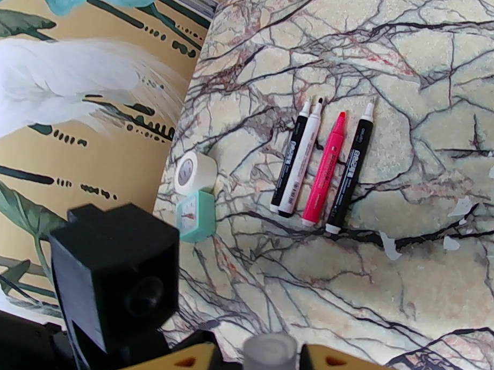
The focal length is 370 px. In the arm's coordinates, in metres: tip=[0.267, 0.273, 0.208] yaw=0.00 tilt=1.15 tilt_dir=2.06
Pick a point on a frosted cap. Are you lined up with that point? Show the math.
Frosted cap: at (270, 367)
Where the gripper would land if it went straight down: (271, 333)
Offset right in the picture ≈ 0.002 m
Offset up in the picture ≈ -0.010 m
Picture right, in the arm's axes = (cos(yaw), sin(yaw)) = (cos(0.00), sin(0.00)) = (1.000, 0.000)
Picture up, in the arm's axes = (-sin(yaw), cos(yaw)) = (0.000, 1.000)
Move = offset right × picture right + offset up × picture up = 0.002 × (1.000, 0.000) + (-0.010) × (0.000, 1.000) = (0.002, -0.010) m
Target = tip + move = (0.267, 0.273) + (0.002, -0.010) = (0.269, 0.263) m
Length of the move = √(0.002² + (-0.010)²) = 0.010 m
Lined up (within 0.02 m)? 0.010 < 0.02, so yes
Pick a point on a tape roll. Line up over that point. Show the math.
Tape roll: at (194, 171)
Where the gripper would land if it went straight down: (271, 333)
Offset right in the picture ≈ -0.337 m
Offset up in the picture ≈ 0.211 m
Picture right, in the arm's axes = (cos(yaw), sin(yaw)) = (cos(0.00), sin(0.00)) = (1.000, 0.000)
Picture up, in the arm's axes = (-sin(yaw), cos(yaw)) = (0.000, 1.000)
Move = offset right × picture right + offset up × picture up = -0.337 × (1.000, 0.000) + 0.211 × (0.000, 1.000) = (-0.337, 0.211) m
Target = tip + move = (0.267, 0.273) + (-0.337, 0.211) = (-0.070, 0.484) m
Length of the move = √((-0.337)² + 0.211²) = 0.398 m
Lined up before moving (within 0.02 m)? 0.398 ≥ 0.02, so no
